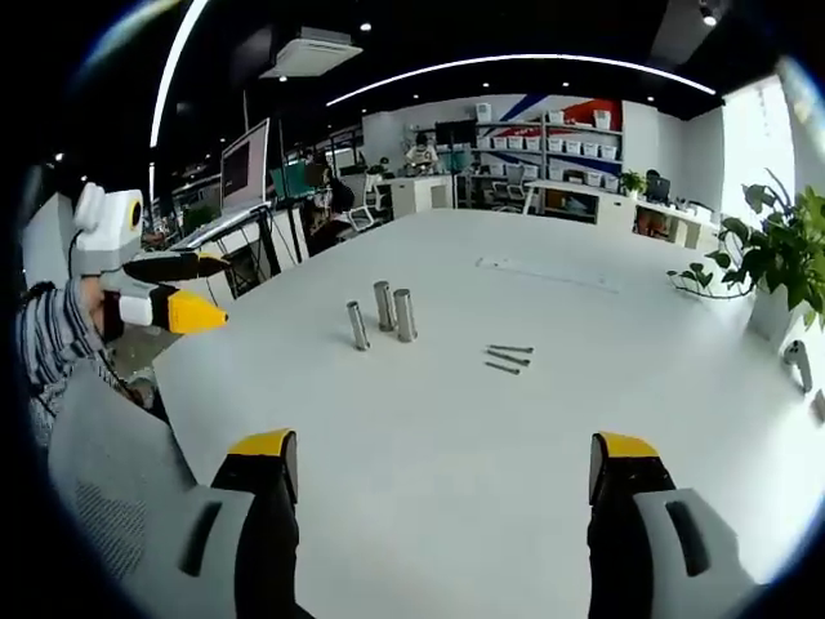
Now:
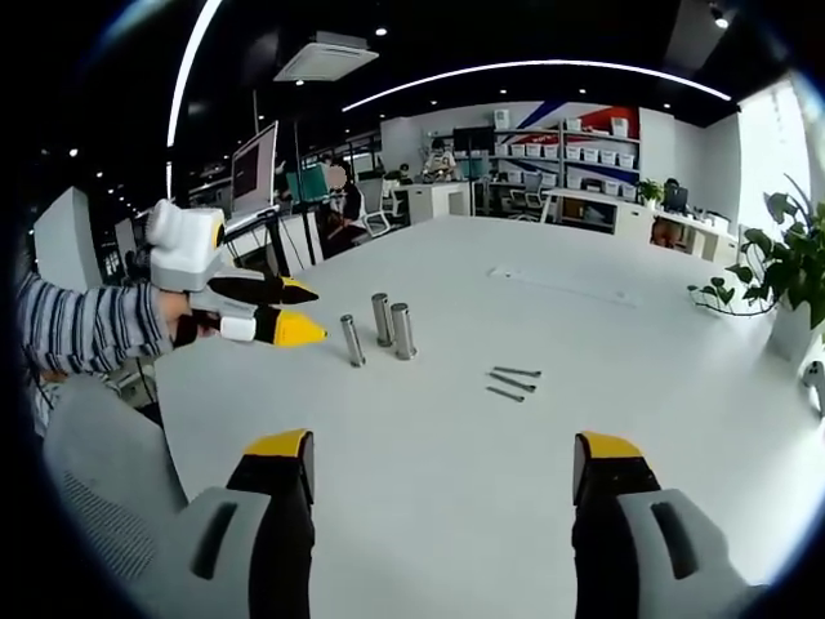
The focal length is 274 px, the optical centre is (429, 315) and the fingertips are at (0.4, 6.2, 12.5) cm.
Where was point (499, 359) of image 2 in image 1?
[493, 338]
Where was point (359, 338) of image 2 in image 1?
[364, 323]
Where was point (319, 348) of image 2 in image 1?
[322, 334]
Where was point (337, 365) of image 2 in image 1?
[341, 350]
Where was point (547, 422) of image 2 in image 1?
[542, 394]
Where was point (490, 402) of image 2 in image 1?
[487, 377]
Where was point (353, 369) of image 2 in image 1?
[358, 353]
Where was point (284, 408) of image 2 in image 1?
[293, 395]
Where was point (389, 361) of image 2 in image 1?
[392, 344]
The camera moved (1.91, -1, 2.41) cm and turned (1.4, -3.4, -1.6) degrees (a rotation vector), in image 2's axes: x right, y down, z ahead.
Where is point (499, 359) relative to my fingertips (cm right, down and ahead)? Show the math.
Same point in image 1: (493, 338)
Lens distortion: too large to triangulate
Depth ≈ 30.3 cm
Right of the camera ≈ 8.0 cm
Down from the camera ≈ 4.9 cm
From the fingertips = (right, down, depth) - fingertips = (8.0, 4.9, 30.3) - (0.4, 6.2, 12.5) = (7.6, -1.3, 17.8) cm
Would the fingertips close on that exact spot? no
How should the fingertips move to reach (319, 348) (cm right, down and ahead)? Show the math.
Same point in image 1: (322, 334)
Lens distortion: small
Corrected for the turn = (322, 334) rotated by (-1.4, 3.4, 1.6) degrees = (340, 338)
Disparity in x = 340 - 319 = 21 px
Pixels from centre = 340 - 429 = -89 px
Depth = (focal length · move right - pixels from centre · move ahead) / disparity = (274 · 1.91 - (-89) · 2.41) / 21 = (523.34 - (-214.49)) / 21 = 737.83 / 21 = 35.1 cm
Right of the camera ≈ -15.0 cm
Down from the camera ≈ 4.5 cm
From the fingertips = (right, down, depth) - fingertips = (-15.0, 4.5, 35.1) - (0.4, 6.2, 12.5) = (-15.4, -1.7, 22.6) cm
Would the fingertips close on that exact spot? no
